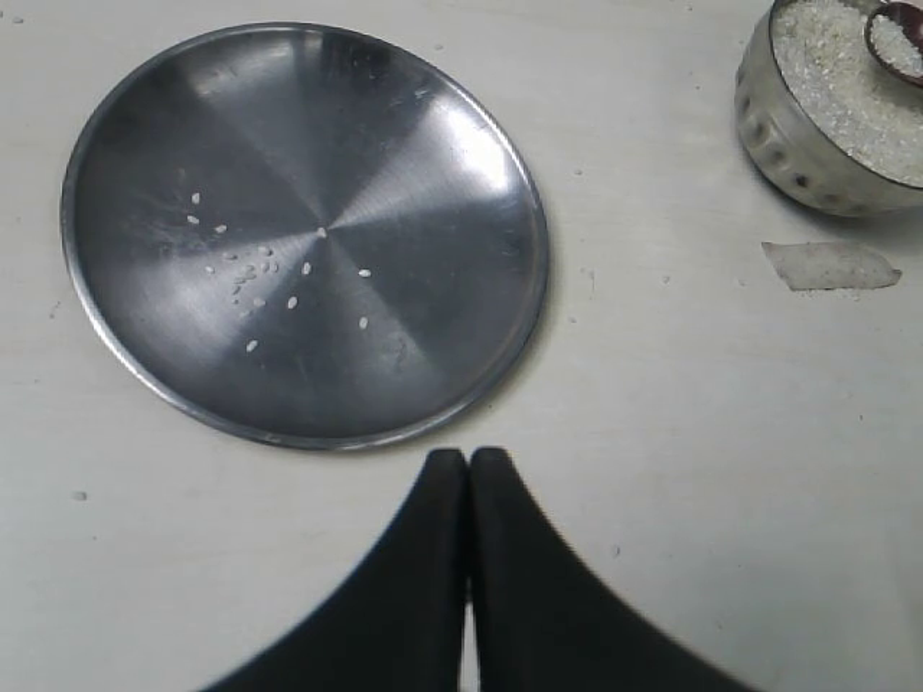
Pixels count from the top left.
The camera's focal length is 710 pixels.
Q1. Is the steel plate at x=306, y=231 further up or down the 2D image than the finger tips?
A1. up

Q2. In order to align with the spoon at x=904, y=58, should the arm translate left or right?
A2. right

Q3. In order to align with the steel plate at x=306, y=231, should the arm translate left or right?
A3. left

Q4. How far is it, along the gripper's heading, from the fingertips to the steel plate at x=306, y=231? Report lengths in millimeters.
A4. 199 millimeters

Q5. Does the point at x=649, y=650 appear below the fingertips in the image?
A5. yes

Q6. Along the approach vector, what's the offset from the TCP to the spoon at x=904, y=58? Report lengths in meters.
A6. 0.325 meters

